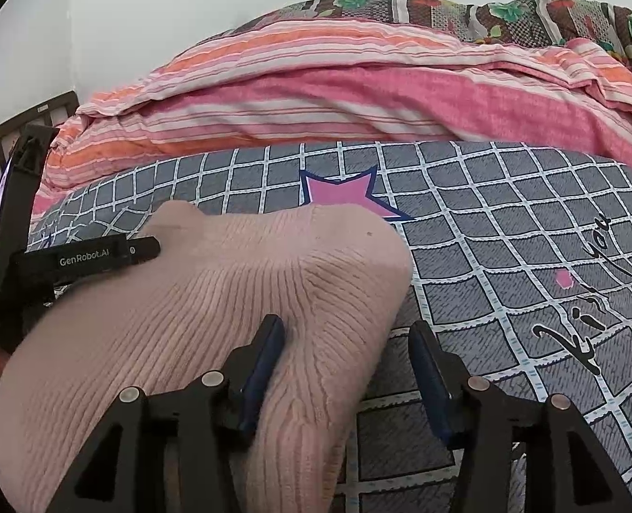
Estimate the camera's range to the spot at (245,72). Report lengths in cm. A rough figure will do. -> 32 cm
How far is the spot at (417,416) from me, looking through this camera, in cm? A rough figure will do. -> 10 cm
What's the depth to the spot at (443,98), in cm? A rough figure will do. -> 28 cm
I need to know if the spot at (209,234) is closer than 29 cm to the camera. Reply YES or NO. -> YES
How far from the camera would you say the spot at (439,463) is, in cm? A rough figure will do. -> 8 cm
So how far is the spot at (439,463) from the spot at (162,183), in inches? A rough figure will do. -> 16 in
